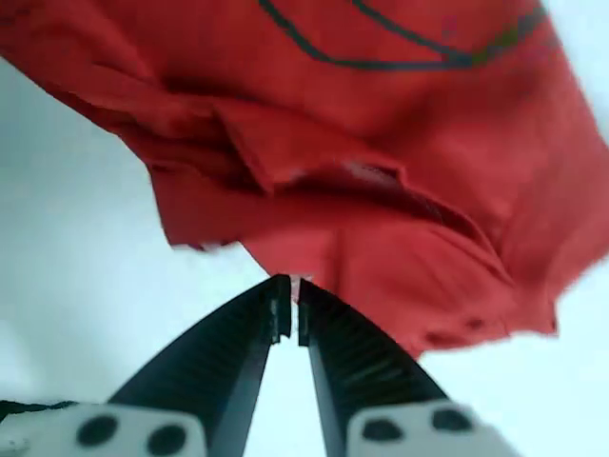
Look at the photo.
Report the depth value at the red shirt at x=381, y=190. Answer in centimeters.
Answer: I'd estimate 16.3cm.
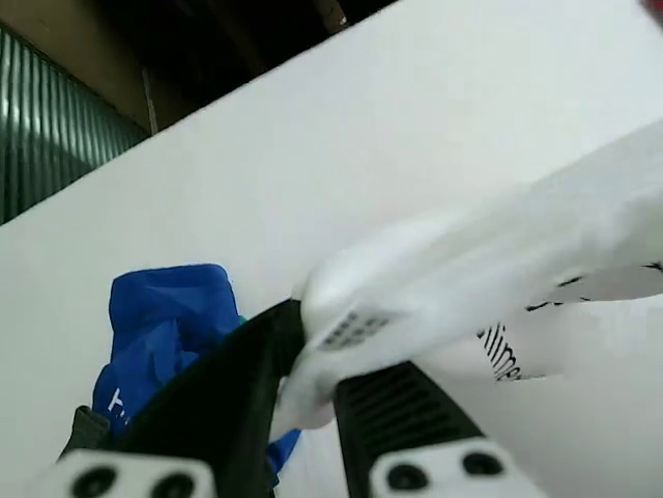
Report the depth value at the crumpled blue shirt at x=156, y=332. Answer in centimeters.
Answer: I'd estimate 37.6cm.
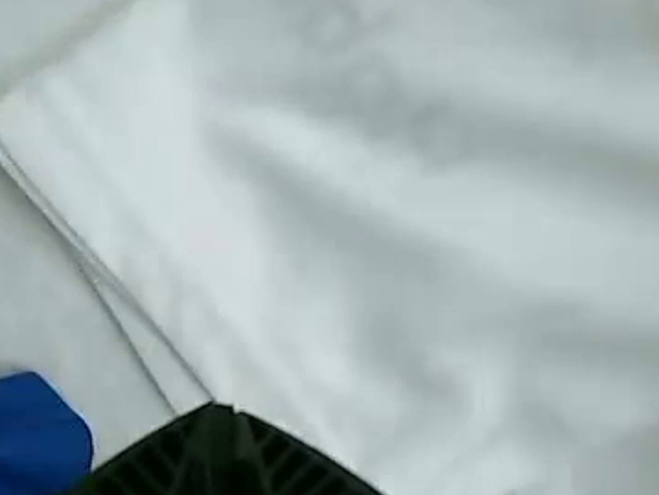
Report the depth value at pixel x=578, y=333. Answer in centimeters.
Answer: I'd estimate 21.2cm.
